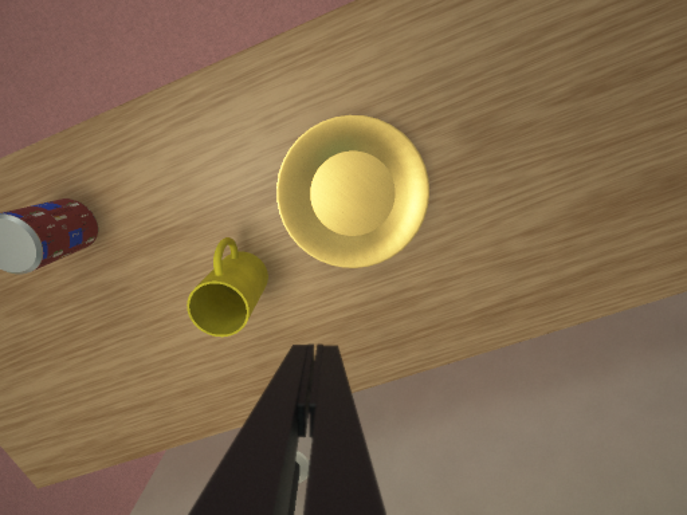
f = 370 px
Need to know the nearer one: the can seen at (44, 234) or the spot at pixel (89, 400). The can seen at (44, 234)
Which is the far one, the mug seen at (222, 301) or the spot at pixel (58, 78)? The spot at pixel (58, 78)
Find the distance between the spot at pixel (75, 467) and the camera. 68.1cm
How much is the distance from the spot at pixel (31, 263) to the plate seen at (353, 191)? 40.2cm
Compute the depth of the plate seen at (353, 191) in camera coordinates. 50.5cm
